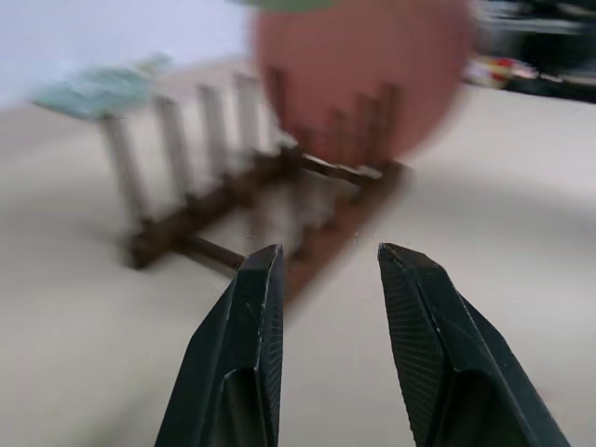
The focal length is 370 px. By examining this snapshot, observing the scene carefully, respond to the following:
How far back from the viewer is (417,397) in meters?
0.07

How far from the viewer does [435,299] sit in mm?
69

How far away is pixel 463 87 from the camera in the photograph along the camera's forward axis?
0.26 metres

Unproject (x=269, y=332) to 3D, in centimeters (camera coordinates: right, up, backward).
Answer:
(-0.5, -2.0, -6.9)

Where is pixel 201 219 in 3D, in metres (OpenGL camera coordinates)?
(-0.070, 0.004, -0.267)

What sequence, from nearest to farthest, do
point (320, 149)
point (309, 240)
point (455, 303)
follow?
point (455, 303), point (309, 240), point (320, 149)

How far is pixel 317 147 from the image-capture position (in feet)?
1.08

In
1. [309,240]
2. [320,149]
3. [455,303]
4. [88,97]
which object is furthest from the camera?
[88,97]

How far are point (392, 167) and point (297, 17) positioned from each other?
0.14 m

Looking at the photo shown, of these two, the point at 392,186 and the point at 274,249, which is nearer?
the point at 274,249

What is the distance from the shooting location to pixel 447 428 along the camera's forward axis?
63mm

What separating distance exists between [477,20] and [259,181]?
192mm

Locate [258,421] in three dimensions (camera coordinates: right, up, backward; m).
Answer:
(-0.007, -0.033, -0.062)

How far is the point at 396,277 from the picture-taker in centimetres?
8.4

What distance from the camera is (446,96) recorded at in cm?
25.8

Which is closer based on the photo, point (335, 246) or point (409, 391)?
point (409, 391)

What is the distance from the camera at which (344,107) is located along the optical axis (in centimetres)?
29.1

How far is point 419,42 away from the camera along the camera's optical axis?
24.1cm

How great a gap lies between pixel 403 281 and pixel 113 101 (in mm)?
546

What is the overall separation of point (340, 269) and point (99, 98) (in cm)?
46.1

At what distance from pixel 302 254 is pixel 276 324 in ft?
0.48

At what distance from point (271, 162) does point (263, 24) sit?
0.11 m

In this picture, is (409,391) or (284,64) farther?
(284,64)
